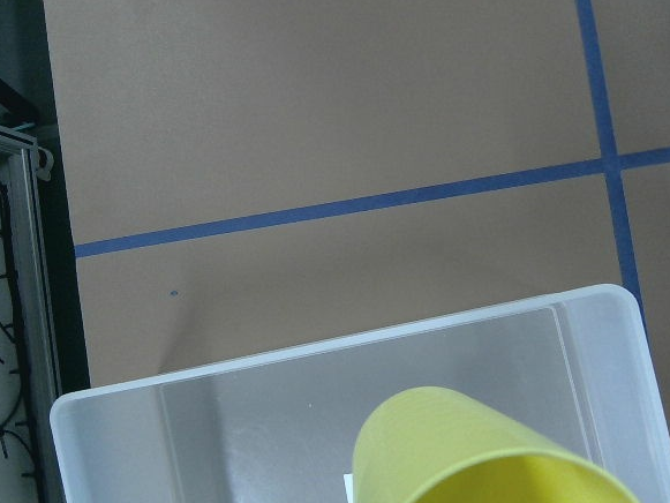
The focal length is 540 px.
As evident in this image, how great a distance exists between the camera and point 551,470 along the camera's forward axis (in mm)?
185

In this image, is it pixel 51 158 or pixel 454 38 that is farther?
pixel 51 158

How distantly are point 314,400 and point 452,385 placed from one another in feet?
0.319

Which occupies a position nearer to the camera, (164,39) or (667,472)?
(667,472)

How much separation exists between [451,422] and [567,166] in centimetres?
25.3

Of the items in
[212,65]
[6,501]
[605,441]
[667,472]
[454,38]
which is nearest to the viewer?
[667,472]

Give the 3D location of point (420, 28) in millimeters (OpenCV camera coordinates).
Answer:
(60, -157, 380)

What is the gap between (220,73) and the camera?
40.2 cm

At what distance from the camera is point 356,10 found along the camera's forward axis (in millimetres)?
387

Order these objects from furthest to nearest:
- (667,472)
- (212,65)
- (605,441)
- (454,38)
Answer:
(212,65), (454,38), (605,441), (667,472)

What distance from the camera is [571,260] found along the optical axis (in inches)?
14.16

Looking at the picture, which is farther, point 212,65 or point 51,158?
point 51,158

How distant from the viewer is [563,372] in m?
0.357

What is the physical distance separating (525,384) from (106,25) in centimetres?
40.8

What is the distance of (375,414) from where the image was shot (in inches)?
8.06

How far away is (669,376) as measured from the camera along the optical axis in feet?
1.141

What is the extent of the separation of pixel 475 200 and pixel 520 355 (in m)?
0.109

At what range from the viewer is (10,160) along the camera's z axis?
124.0cm

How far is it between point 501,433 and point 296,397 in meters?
0.241

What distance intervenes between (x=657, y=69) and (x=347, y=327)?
0.878ft

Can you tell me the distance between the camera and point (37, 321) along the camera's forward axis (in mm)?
1216

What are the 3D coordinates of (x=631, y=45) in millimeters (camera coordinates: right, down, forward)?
(196, -136, 358)

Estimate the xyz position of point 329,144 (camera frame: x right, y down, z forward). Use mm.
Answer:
(-4, -77, 387)
